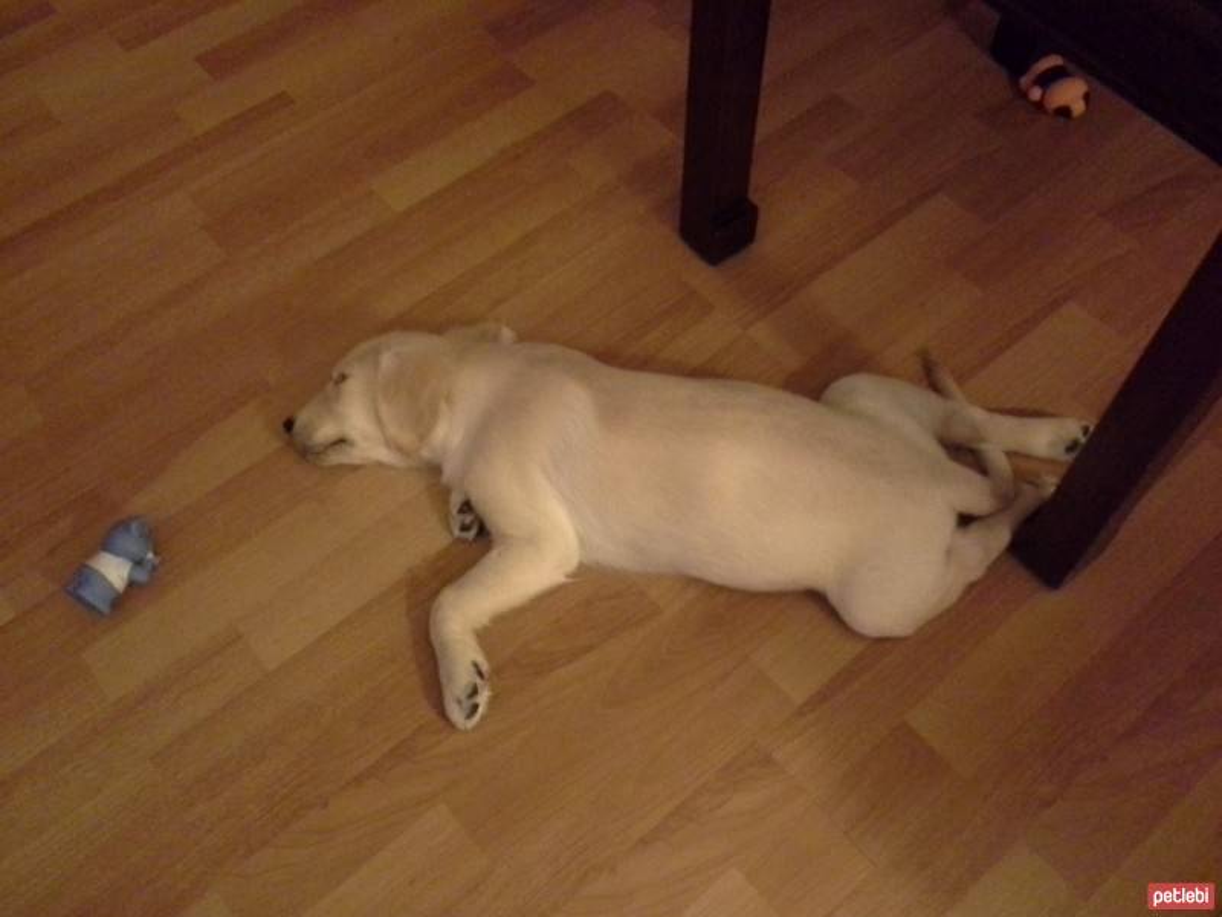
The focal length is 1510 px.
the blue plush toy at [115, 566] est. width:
46mm.
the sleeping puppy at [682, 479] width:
148mm.
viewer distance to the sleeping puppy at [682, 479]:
1133mm.
